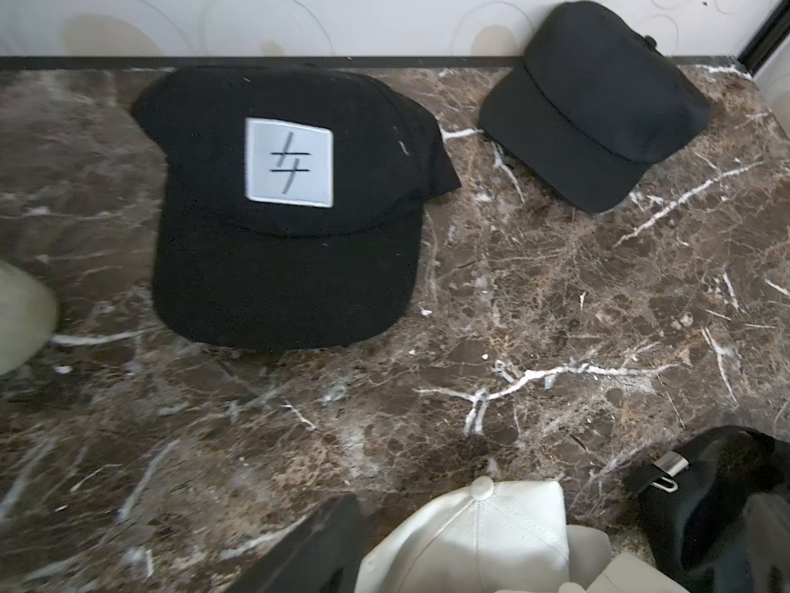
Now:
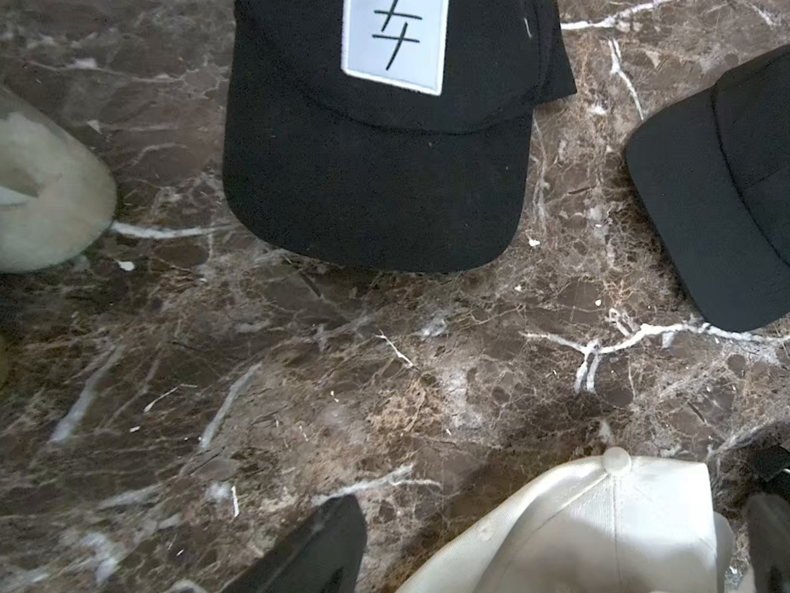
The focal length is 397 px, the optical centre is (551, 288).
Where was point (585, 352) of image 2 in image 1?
[474, 400]
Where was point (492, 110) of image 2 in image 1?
[378, 212]
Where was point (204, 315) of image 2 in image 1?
[129, 404]
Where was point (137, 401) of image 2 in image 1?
[65, 483]
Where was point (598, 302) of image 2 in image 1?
[485, 356]
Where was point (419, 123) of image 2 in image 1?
[315, 229]
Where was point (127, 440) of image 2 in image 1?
[53, 518]
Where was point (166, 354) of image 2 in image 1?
[94, 440]
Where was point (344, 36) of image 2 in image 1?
[247, 173]
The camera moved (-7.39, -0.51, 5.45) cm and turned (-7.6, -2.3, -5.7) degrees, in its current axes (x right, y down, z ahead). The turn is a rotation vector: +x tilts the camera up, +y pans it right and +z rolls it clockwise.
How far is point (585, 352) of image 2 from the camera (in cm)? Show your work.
Match in image 1: (474, 400)
Lens distortion: small
Corrected for the turn = (474, 400) rotated by (7.6, 2.3, 5.7) degrees = (484, 337)
Parallax in x = 484 - 585 = -101 px
Pixels from centre = 484 - 551 = -67 px
Depth = (focal length × move right - pixels from centre × move ahead) / parallax = (397 × (-7.39) - (-67) × 5.45) / (-101) = (-2933.83 - (-365.15)) / (-101) = -2568.68 / (-101) = 25.4 cm
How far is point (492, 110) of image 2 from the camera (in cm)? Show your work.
Match in image 1: (378, 212)
Lens distortion: small, but non-square pixels can throw off triangulation
Depth by eye ≈ 23.3 cm
